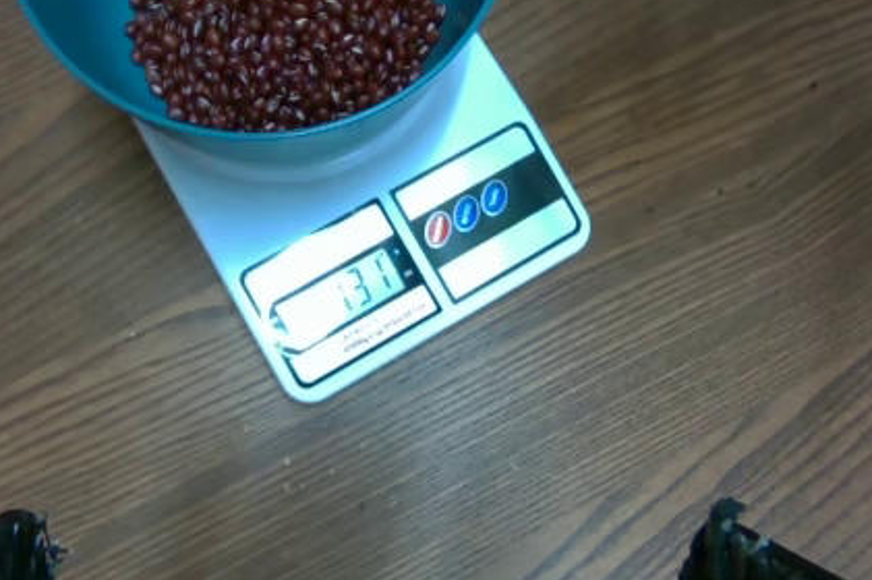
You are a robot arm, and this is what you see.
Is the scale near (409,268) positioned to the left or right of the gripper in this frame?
right
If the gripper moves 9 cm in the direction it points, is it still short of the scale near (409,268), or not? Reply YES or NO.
YES
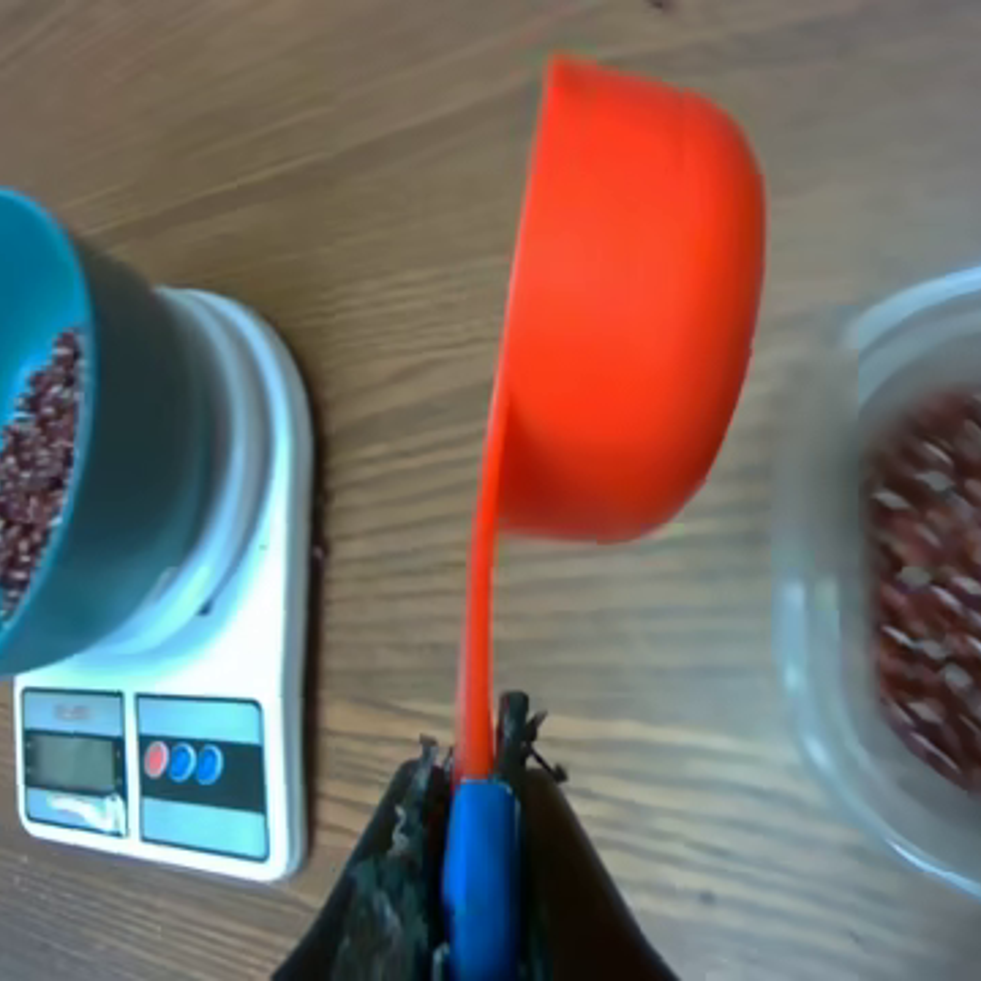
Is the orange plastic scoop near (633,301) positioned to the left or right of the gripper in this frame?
right
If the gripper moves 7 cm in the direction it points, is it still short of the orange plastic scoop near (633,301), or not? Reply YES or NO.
NO
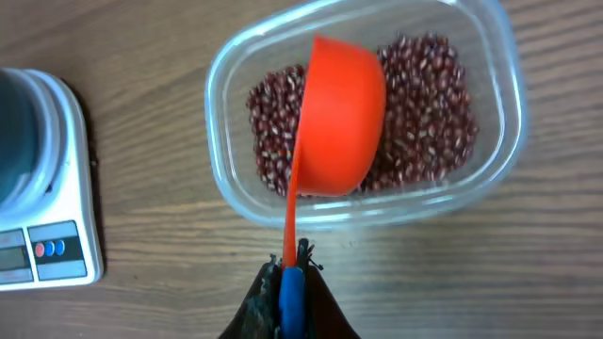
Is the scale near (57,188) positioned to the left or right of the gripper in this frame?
left
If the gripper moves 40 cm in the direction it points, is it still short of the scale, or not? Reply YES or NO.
NO
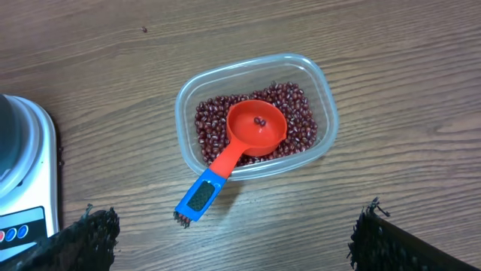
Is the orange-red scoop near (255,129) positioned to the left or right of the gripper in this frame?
right
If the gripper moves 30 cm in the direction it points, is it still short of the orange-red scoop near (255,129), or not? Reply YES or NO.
NO
